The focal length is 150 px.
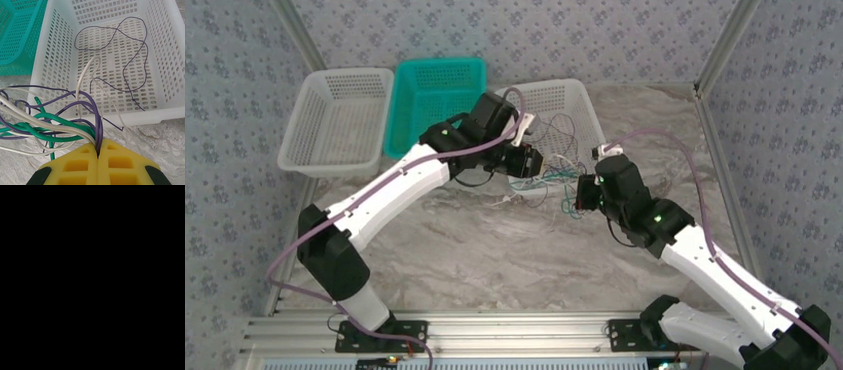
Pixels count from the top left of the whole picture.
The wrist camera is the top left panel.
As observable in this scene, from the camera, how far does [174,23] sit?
24.3 cm

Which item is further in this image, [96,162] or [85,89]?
[85,89]

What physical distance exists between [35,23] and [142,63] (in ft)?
0.88

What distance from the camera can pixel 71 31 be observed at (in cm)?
41.9

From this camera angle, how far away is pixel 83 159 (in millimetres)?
71

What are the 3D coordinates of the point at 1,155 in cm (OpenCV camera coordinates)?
(-20.8, 14.4, 34.4)

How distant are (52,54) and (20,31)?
28.2 centimetres

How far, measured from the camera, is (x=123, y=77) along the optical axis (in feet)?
1.09

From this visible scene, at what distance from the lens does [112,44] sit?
38.3cm

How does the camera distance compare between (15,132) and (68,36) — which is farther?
(68,36)

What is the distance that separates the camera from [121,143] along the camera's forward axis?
0.933 ft

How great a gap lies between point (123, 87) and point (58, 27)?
0.21 m

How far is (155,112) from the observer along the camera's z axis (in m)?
0.19

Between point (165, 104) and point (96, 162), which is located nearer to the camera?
point (96, 162)

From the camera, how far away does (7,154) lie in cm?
34.0

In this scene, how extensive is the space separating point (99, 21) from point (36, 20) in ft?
0.55

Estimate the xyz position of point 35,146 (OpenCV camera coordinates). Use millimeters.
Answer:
(-125, 119, 330)
